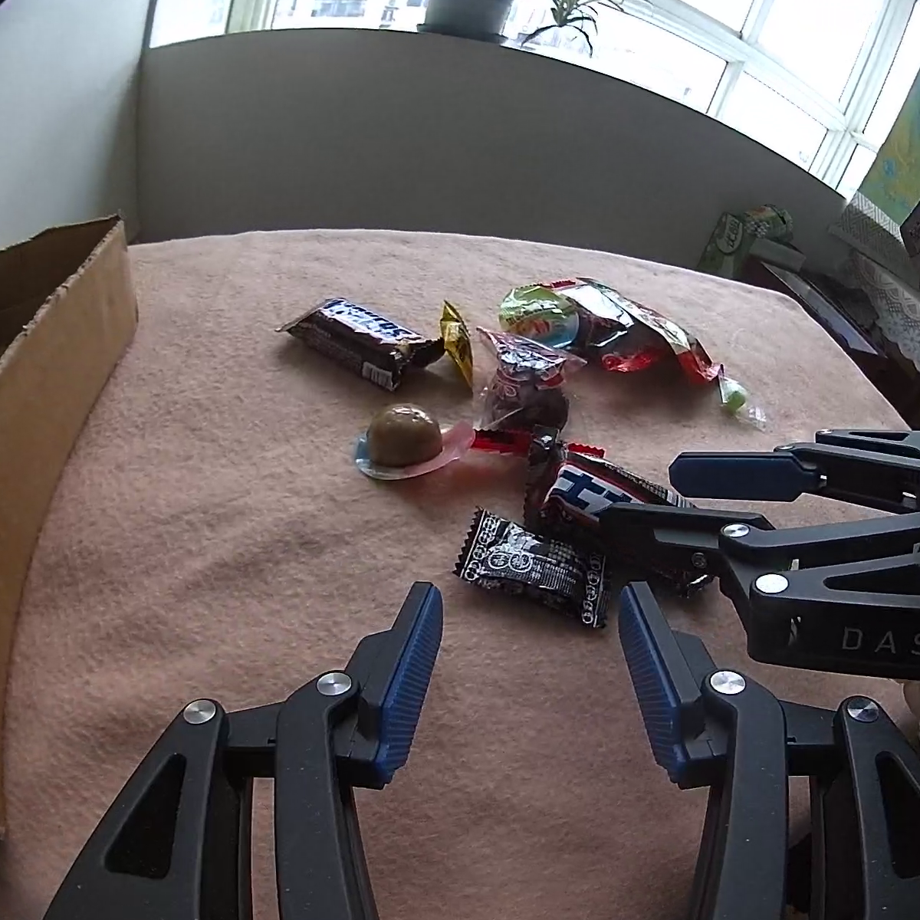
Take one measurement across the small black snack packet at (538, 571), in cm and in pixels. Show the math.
Actual size ≈ 2.0 cm
Endpoints: (528, 598), (550, 540)
Size in the image = √((550 - 528)² + (598 - 540)²) = 62 px
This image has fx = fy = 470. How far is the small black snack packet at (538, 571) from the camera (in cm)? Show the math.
Depth = focal length × actual size / size in the image = 470 × 2.0 / 62 = 15.2 cm
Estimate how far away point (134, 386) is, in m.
0.154
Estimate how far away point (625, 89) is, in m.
0.587
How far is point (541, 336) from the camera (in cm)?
23.3
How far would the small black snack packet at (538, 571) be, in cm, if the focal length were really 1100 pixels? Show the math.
Depth = focal length × actual size / size in the image = 1100 × 2.0 / 62 = 35.5 cm
